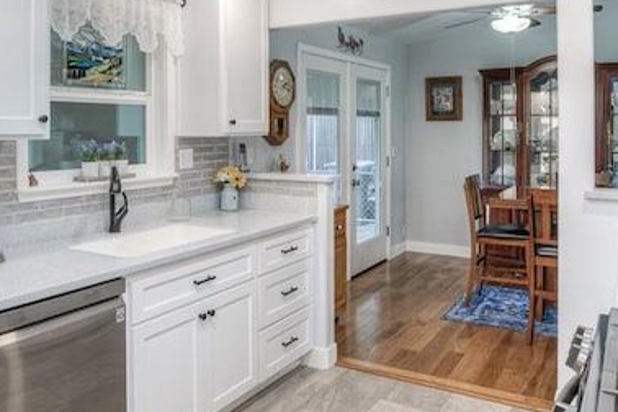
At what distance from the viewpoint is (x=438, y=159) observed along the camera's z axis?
6.26 m

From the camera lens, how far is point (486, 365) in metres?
3.51

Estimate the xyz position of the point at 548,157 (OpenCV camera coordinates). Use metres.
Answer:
(2.24, -0.46, 5.40)

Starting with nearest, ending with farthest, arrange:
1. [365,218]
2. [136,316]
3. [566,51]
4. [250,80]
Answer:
1. [136,316]
2. [566,51]
3. [250,80]
4. [365,218]

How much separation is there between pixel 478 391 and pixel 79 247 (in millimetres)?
2134

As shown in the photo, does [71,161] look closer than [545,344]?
Yes

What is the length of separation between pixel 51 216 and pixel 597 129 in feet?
14.3

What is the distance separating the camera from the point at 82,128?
2901 millimetres

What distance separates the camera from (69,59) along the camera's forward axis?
110 inches

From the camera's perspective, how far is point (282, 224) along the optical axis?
3.07 m

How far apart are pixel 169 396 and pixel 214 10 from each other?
2.01 meters

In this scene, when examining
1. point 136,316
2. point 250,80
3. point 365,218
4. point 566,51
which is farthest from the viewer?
point 365,218

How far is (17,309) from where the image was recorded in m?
1.83

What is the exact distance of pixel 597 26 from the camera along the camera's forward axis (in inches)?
199

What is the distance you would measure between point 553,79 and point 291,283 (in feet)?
11.6

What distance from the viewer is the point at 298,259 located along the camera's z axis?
3274mm

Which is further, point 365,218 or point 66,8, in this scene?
point 365,218

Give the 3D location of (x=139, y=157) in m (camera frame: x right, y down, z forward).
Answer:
(-0.94, -0.27, 3.21)

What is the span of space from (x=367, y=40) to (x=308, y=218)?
2781mm

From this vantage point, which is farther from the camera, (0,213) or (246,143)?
(246,143)

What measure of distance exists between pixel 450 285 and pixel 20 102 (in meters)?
4.01

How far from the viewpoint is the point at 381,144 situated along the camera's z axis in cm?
589

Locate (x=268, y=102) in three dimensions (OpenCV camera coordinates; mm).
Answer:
(-257, -670, 3669)
